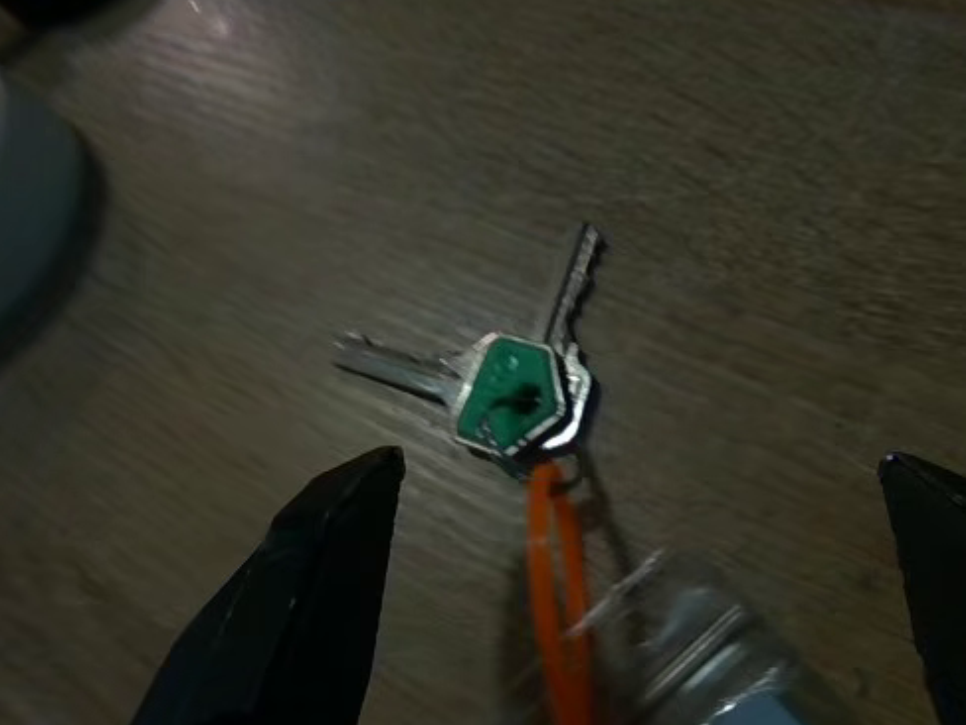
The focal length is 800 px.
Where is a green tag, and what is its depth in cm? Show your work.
Pixel: (513, 403)
Edge pixels: (498, 452), (536, 343)
Size in the image = sqrt((536 - 498)^2 + (452 - 343)^2) = 115 px
Physical size: about 2.1 cm
Distance = focal length * physical size / size in the image = 800 * 2.1 / 115 = 14.6 cm
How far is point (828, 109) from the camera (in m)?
0.157
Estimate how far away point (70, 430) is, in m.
0.177
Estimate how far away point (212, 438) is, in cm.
16.7
